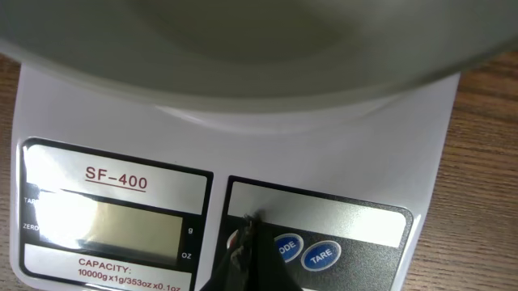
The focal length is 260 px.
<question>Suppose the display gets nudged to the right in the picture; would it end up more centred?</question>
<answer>Yes</answer>
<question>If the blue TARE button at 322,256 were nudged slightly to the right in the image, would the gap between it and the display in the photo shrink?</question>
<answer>No</answer>
